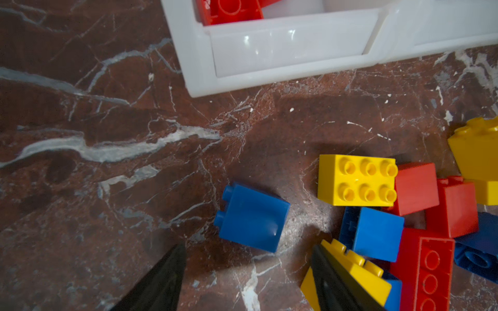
To be placed on the red lego @ (422, 267), does the yellow cube @ (355, 179) have to go down or up in the frame? Answer in JSON.
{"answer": "down"}
Which side of the image would the blue brick @ (251, 220) move toward on its way to the red lego @ (422, 267), the left or the right? Answer in JSON.
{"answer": "right"}
Which way must the blue brick @ (251, 220) move to reach the yellow cube @ (355, 179), left or right? Answer in JSON.
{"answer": "right"}
Relative to the photo, should the red lego @ (422, 267) be pushed down or up so it arrives at the blue brick @ (251, 220)? Answer in JSON.
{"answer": "up"}
With a forward move of 0.03 meters, do the fingertips end up beyond where they'd be level with the blue brick @ (251, 220)? Answer in JSON.
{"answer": true}
